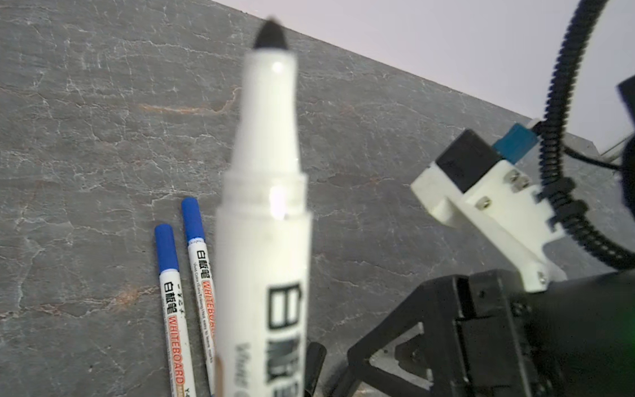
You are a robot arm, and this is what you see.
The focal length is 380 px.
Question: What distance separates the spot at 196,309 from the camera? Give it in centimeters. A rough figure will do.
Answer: Around 25 centimeters.

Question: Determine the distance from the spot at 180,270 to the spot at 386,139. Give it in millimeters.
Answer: Around 291 millimeters.

